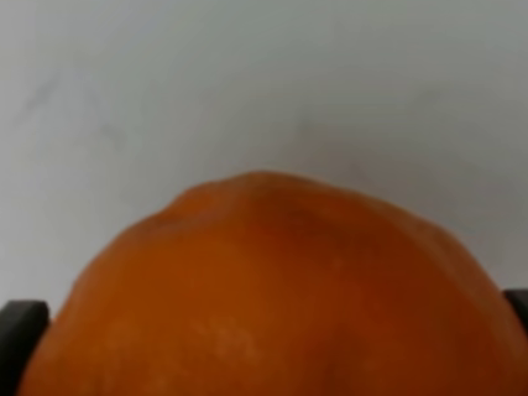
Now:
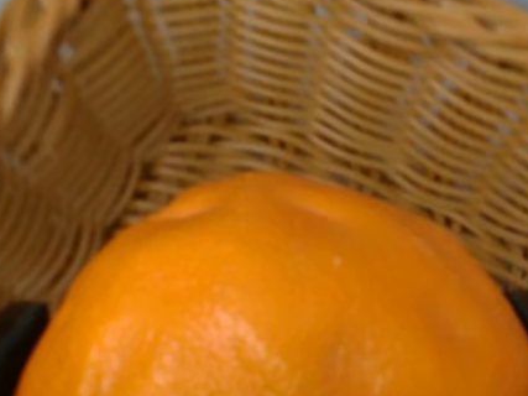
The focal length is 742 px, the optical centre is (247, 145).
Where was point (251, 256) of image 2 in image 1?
moved
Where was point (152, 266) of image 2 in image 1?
moved
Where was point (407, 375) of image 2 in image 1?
moved
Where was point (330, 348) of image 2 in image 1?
moved
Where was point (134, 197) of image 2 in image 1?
out of view
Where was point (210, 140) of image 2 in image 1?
out of view
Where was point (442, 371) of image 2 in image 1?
moved
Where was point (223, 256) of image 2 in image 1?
moved
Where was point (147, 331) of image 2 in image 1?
moved
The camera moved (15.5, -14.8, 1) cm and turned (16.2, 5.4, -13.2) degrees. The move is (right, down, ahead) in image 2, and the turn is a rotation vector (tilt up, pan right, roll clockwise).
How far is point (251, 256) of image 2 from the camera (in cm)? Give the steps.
Match in image 1: it moved, so can't triangulate
Depth by eye ~ 8.3 cm
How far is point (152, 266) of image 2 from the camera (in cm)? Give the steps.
Match in image 1: it moved, so can't triangulate
Depth by eye ~ 8.6 cm
